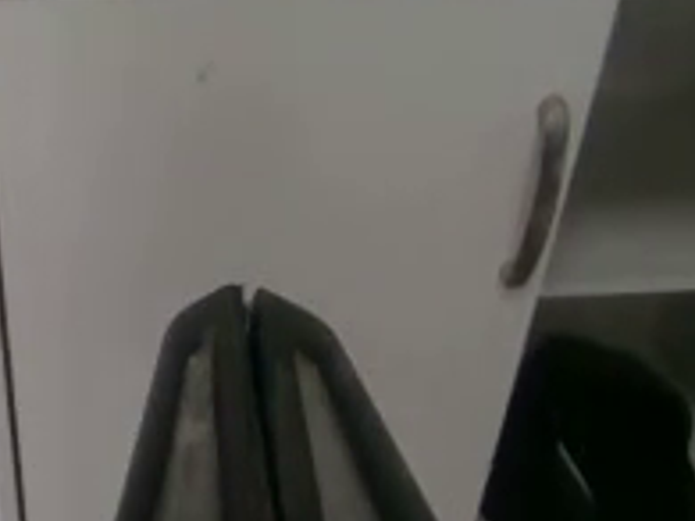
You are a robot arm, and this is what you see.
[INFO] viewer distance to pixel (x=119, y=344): 18 inches
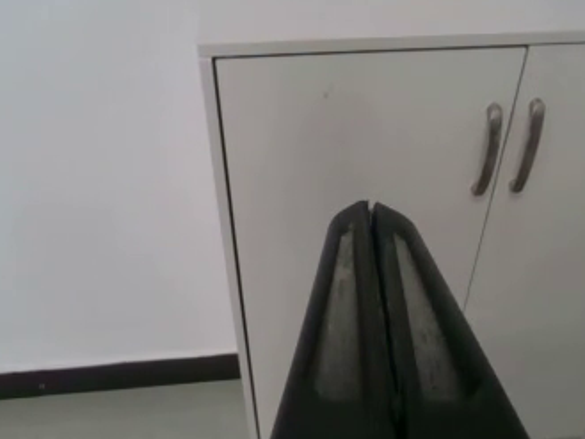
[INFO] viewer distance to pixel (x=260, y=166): 17 inches
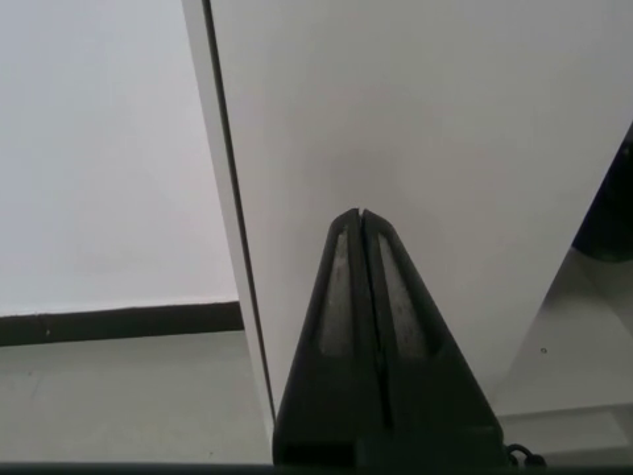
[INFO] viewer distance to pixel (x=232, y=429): 23 inches
